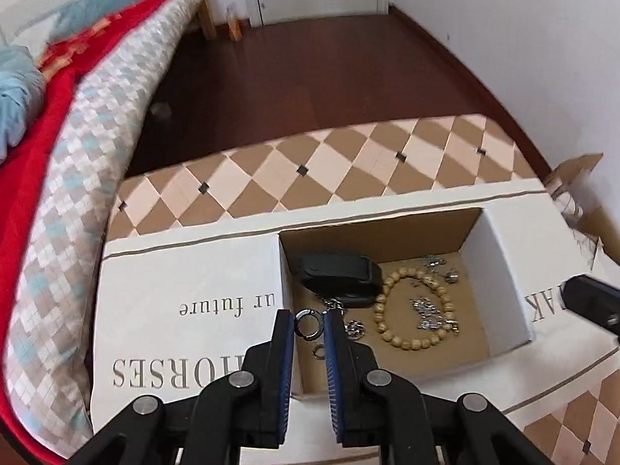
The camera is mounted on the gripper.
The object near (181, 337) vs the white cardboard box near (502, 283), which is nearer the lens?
Looking at the object near (181, 337) and the white cardboard box near (502, 283), the camera sits closer to the white cardboard box.

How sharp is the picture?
Somewhat soft and grainy

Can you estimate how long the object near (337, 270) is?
Measured along its longest side, the object near (337, 270) is about 2.7 in.

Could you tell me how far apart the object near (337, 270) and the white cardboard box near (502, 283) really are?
The real-world distance between the object near (337, 270) and the white cardboard box near (502, 283) is approximately 5.3 in.

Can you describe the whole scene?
A black gripper reaches toward an open box holding a beaded bracelet, a ring, some silvery jewelry and a black object. The box sits on a white surface with printed lettering and a brown diamond pattern along its edge. Red and patterned bedding is on the left, with a dark floor and a pale wall beyond.

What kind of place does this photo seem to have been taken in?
It looks like a bedroom with a dark reddish-brown floor and bedding along the left side.

